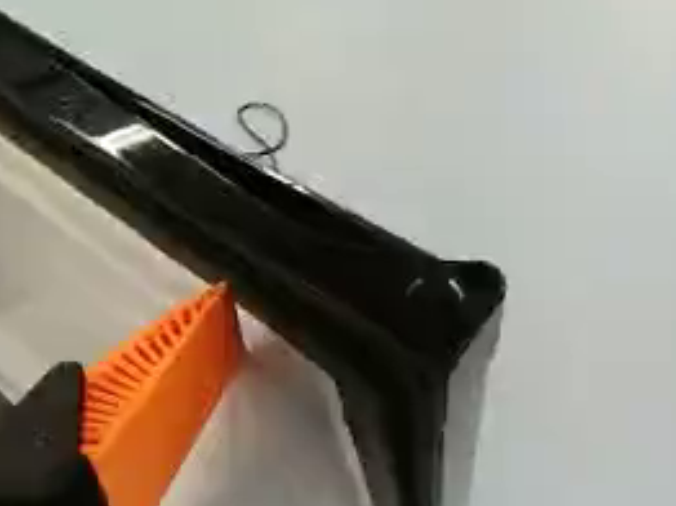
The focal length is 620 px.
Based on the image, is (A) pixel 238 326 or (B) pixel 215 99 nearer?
(A) pixel 238 326

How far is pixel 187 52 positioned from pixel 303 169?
0.497 m

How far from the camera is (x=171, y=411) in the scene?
0.158 m

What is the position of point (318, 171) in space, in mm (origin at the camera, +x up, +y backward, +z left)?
(163, -1276, 35)

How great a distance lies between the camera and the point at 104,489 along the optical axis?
13.4 cm

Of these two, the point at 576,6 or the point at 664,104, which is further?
the point at 576,6

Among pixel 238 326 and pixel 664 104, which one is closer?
pixel 238 326

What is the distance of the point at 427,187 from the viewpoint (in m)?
1.215

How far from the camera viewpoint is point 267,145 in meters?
1.338

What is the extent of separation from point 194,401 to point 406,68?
1378 mm

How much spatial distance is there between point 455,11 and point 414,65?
256mm

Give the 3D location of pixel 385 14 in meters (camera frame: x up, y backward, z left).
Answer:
(0.624, -1.582, -0.119)

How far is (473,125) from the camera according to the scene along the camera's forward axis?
51.45 inches

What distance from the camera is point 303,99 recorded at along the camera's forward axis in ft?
4.636

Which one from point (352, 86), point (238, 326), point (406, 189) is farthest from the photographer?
point (352, 86)

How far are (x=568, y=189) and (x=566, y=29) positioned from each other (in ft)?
1.889

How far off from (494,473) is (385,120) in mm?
769

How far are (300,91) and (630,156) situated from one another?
29.60 inches

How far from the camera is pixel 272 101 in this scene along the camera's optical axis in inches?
55.80

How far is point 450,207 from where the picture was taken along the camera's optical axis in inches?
46.48

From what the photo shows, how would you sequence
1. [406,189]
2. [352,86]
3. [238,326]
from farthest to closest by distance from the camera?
1. [352,86]
2. [406,189]
3. [238,326]

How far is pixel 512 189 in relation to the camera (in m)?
1.184

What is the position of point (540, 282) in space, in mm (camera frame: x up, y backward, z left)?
(-57, -1051, -353)
